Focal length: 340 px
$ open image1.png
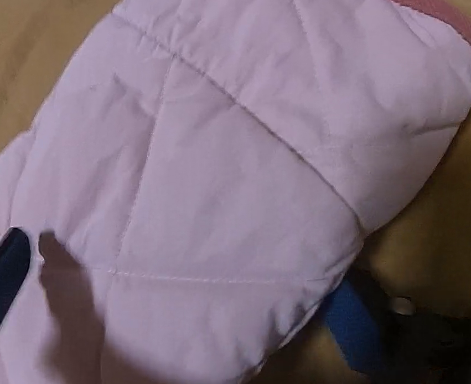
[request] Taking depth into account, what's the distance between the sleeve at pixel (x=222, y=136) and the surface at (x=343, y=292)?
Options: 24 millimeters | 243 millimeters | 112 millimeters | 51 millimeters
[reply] 51 millimeters
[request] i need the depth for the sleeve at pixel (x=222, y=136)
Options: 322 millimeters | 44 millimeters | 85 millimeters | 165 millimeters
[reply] 85 millimeters
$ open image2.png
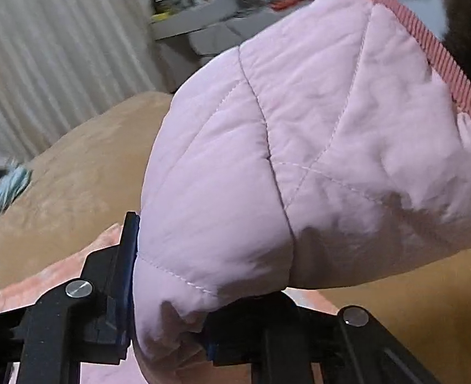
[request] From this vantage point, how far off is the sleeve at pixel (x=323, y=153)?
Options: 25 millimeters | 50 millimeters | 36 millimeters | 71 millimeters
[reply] 71 millimeters
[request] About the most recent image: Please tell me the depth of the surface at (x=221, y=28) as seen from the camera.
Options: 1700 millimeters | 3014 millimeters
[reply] 1700 millimeters
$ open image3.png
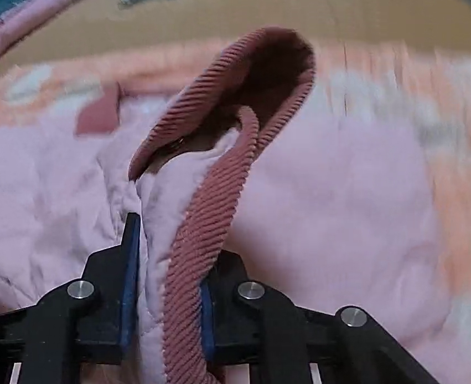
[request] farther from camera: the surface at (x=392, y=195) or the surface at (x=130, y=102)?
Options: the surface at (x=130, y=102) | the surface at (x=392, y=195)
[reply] the surface at (x=130, y=102)
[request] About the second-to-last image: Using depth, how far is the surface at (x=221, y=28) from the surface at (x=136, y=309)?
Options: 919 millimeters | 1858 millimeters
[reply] 1858 millimeters
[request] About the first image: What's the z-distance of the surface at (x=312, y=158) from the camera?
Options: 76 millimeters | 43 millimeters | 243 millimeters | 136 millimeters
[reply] 76 millimeters
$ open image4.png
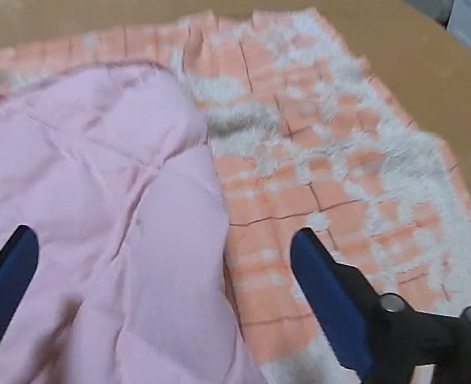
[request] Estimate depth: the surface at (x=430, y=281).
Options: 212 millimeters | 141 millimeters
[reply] 212 millimeters
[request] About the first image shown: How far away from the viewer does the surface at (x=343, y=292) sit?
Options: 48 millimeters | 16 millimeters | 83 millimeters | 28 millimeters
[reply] 83 millimeters
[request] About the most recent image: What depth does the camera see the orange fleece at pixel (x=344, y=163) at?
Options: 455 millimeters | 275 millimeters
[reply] 275 millimeters
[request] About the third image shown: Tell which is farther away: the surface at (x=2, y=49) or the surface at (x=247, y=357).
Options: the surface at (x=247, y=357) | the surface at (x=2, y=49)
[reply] the surface at (x=2, y=49)
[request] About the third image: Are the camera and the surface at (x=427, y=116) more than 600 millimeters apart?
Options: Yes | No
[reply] No
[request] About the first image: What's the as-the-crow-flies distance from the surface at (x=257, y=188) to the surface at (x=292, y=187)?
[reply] 8 millimeters
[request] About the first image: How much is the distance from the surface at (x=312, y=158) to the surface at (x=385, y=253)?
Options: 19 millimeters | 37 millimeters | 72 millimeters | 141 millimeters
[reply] 37 millimeters
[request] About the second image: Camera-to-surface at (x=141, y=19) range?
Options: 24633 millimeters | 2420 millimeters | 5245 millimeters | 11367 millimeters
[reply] 2420 millimeters
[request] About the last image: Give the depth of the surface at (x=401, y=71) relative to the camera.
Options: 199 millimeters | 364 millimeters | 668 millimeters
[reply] 364 millimeters
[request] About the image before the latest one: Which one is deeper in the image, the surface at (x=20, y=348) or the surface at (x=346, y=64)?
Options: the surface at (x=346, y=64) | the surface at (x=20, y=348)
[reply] the surface at (x=346, y=64)
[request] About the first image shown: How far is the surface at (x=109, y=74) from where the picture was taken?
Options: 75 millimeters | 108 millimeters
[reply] 108 millimeters
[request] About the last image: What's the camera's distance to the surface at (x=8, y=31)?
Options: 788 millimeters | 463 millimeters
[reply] 463 millimeters
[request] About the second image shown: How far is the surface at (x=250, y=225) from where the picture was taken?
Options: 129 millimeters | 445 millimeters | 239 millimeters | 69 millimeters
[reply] 69 millimeters
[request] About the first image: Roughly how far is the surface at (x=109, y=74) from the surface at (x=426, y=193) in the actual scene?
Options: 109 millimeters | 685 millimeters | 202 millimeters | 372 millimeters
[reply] 109 millimeters
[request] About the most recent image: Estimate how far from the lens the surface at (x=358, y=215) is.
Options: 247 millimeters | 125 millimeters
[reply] 247 millimeters
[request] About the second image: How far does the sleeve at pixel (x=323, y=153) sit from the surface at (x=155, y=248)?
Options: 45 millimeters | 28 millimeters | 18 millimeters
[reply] 45 millimeters
